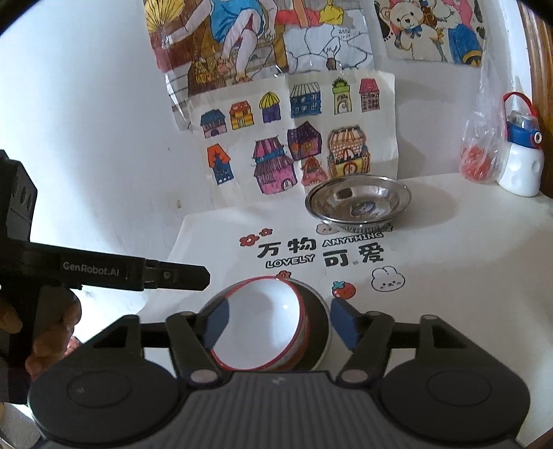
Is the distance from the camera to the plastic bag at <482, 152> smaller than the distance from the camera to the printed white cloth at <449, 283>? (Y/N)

N.

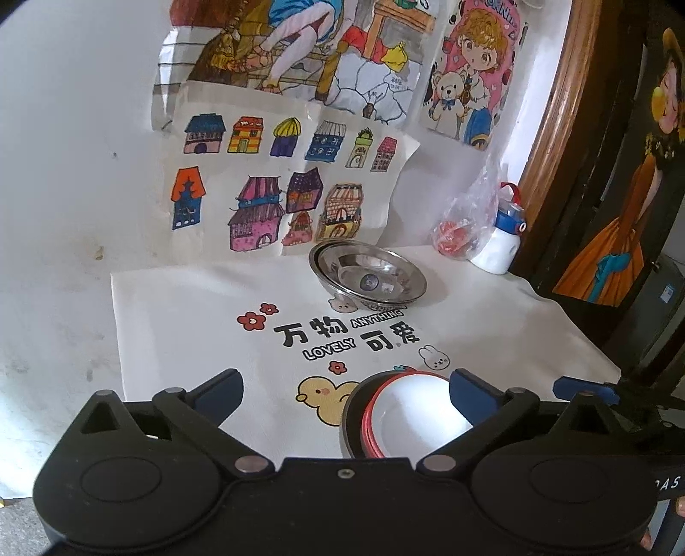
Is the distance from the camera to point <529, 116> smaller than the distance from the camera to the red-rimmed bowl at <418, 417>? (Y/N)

N.

